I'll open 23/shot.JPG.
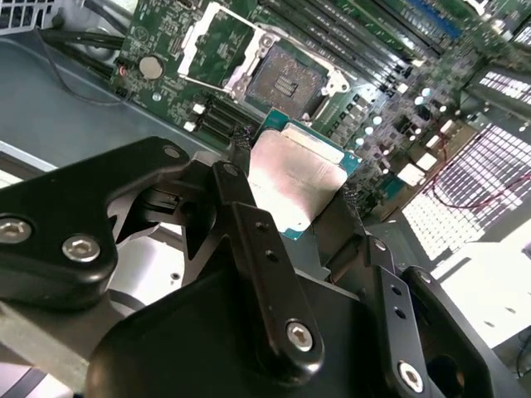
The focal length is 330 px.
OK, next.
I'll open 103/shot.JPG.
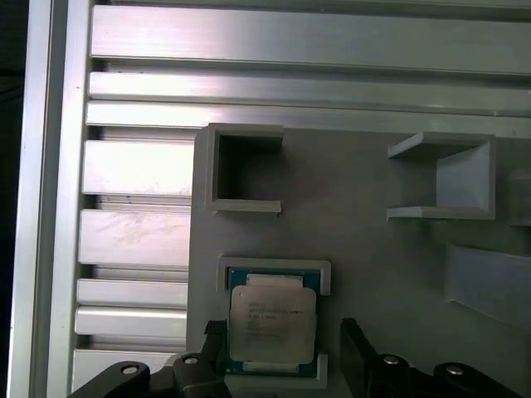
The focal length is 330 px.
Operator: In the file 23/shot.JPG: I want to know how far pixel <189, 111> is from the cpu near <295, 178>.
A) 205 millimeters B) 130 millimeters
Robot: A)
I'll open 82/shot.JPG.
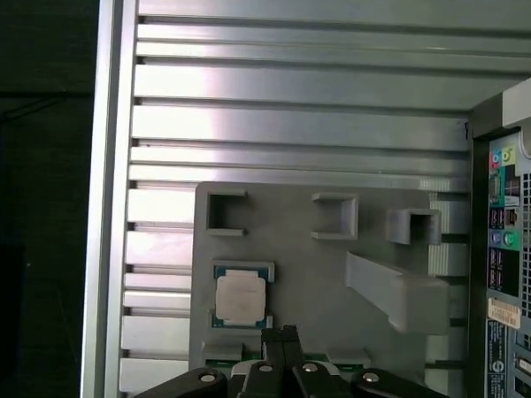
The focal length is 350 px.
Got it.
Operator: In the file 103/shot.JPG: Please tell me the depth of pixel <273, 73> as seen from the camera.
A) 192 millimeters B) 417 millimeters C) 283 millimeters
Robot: A)
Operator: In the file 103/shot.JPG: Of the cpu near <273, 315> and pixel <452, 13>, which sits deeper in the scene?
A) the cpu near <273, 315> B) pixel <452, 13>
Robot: B)
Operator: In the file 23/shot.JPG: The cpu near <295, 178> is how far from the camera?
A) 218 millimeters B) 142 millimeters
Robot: B)
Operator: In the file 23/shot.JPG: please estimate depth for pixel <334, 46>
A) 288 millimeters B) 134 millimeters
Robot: A)
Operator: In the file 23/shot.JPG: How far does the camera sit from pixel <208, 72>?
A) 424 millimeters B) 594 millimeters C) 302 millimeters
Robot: C)
